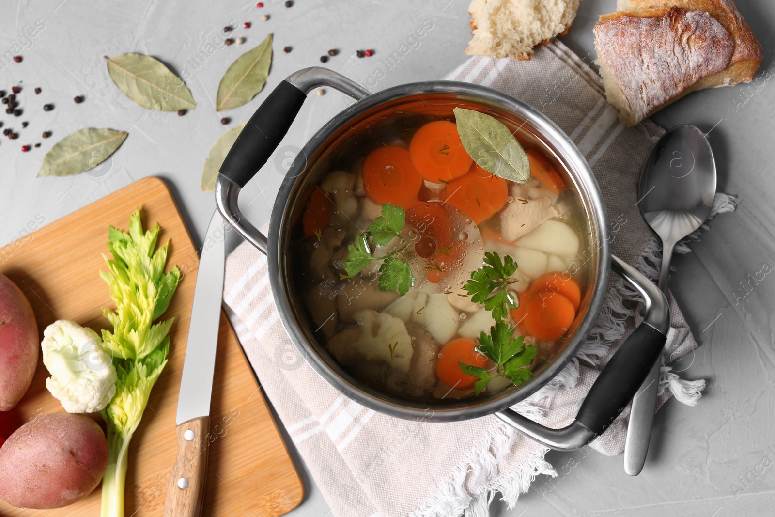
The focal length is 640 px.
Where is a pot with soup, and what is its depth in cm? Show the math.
Pixel: (439, 253)
Endpoints: (246, 126), (640, 383)
Apparent span = sqrt((640 - 246)**2 + (383 - 126)**2) = 470 px
Actual span ~ 25.9 cm
Depth = focal length * actual span / apparent span = 640 * 25.9 / 470 = 35.3 cm
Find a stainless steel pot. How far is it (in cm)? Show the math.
Pixel: (308, 175)
Endpoints: (250, 122), (637, 386)
Apparent span = sqrt((637 - 250)**2 + (386 - 122)**2) = 468 px
Actual span ~ 25.0 cm
Depth = focal length * actual span / apparent span = 640 * 25.0 / 468 = 34.2 cm
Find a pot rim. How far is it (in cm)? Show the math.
Pixel: (587, 201)
Endpoints: (313, 367), (571, 141)
Apparent span = sqrt((571 - 313)**2 + (367 - 141)**2) = 343 px
Actual span ~ 18.1 cm
Depth = focal length * actual span / apparent span = 640 * 18.1 / 343 = 33.8 cm
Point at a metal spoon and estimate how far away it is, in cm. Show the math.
Pixel: (671, 221)
Endpoints: (631, 475), (687, 125)
Apparent span = sqrt((687 - 631)**2 + (475 - 125)**2) = 354 px
Actual span ~ 23.2 cm
Depth = focal length * actual span / apparent span = 640 * 23.2 / 354 = 41.9 cm
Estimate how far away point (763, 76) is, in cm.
43.4
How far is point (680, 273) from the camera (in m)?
0.432
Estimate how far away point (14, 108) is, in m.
0.489
